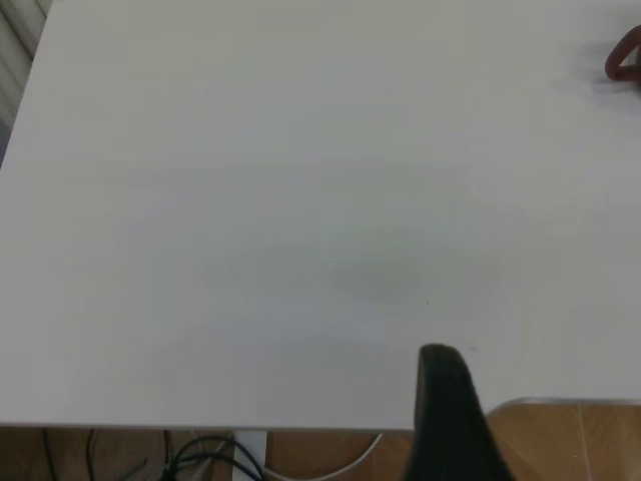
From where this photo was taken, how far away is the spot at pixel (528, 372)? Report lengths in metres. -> 0.448 m
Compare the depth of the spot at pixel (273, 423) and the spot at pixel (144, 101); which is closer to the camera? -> The spot at pixel (273, 423)
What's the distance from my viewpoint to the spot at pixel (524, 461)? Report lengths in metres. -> 1.129 m
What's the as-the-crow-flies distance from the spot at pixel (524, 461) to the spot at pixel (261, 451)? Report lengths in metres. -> 0.482 m
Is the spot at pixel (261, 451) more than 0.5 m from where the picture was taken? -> Yes
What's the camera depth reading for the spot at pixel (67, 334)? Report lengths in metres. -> 0.479 m
